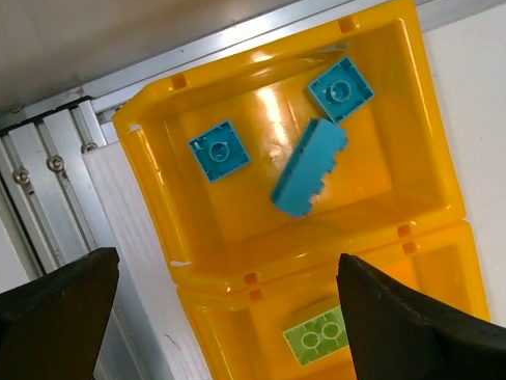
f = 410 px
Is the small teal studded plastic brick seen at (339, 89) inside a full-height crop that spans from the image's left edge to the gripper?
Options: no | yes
no
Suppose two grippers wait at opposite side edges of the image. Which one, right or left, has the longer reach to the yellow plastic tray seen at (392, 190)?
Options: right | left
left
